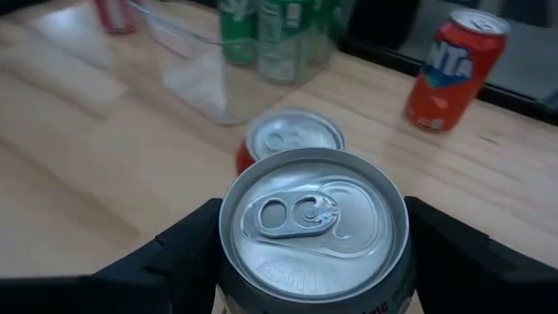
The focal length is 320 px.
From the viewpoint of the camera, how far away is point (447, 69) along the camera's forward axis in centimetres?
31.0

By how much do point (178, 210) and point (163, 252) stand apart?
0.23 metres

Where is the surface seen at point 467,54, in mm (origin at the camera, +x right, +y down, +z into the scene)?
(178, -97, 292)

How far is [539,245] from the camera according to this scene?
0.896 feet

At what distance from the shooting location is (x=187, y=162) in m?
0.32

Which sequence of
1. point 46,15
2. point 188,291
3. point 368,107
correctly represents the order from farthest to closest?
point 46,15 → point 368,107 → point 188,291

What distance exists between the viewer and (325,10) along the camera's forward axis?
367 millimetres

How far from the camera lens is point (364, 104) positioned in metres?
0.41

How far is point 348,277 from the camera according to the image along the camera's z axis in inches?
3.08

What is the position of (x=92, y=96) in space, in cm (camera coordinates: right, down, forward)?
(-22.9, -7.5, 38.6)

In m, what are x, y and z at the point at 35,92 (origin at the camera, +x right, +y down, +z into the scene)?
(-0.300, -0.080, 0.386)

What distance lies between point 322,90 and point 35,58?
0.40 meters

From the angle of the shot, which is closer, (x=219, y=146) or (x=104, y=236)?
(x=104, y=236)

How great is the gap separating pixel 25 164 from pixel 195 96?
0.615 feet

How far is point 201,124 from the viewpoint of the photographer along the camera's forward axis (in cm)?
36.1

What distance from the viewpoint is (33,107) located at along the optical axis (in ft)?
1.21

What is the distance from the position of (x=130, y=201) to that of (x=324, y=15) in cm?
29.4

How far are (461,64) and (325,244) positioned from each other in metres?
0.29

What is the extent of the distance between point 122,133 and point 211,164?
0.11 meters

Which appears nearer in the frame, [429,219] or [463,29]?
[429,219]

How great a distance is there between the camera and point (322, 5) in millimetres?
358

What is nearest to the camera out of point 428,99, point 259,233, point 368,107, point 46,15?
point 259,233

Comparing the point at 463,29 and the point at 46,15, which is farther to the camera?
the point at 46,15
